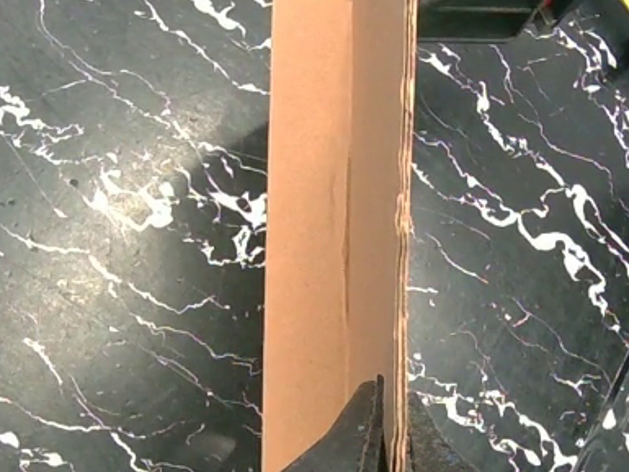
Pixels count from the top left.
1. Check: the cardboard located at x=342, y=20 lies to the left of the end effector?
yes
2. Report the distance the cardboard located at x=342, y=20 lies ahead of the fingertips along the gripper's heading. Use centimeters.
16.1 centimeters
